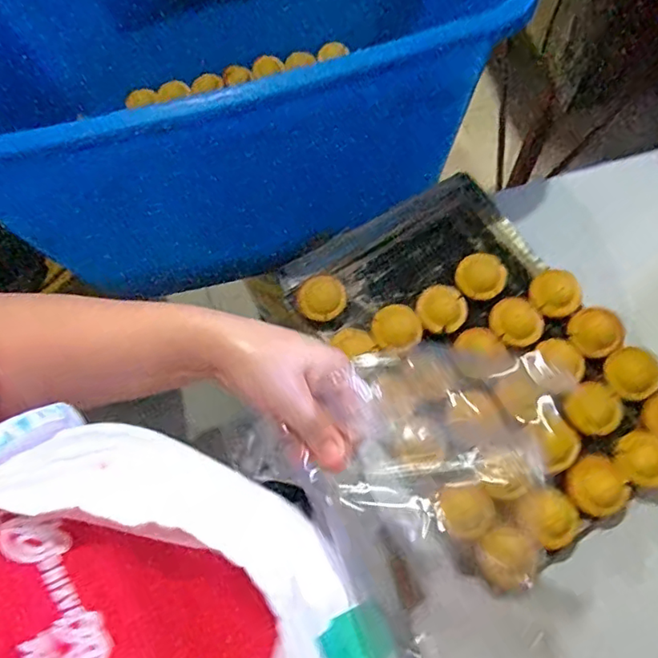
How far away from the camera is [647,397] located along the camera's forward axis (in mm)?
683

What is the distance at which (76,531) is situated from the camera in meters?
0.237

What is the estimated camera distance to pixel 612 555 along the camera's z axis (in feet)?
2.153

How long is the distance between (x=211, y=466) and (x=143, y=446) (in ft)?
0.174

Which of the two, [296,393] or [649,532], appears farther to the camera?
[649,532]

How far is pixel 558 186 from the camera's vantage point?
32.57 inches

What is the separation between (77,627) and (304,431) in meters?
0.189

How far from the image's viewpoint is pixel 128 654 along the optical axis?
0.740 feet

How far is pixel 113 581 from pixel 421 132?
0.629m

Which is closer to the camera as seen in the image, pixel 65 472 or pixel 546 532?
pixel 65 472

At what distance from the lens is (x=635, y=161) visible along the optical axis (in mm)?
850

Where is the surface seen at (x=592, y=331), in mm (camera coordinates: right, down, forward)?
(331, 3, 712)

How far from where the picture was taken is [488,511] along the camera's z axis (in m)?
0.643

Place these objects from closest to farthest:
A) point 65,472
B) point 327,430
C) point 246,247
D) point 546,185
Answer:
point 65,472 → point 327,430 → point 246,247 → point 546,185

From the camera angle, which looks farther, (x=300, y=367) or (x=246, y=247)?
(x=246, y=247)

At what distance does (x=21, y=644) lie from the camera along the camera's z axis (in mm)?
200

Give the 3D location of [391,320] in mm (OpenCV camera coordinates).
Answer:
(77, -11, 693)

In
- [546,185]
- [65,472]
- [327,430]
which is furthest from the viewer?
[546,185]

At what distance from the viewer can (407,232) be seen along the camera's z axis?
2.598 feet

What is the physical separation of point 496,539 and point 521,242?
40.3 cm

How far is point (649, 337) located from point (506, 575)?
1.183ft

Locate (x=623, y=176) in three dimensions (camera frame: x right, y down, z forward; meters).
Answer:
(0.431, -0.224, 0.831)

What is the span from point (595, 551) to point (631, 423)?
0.509ft
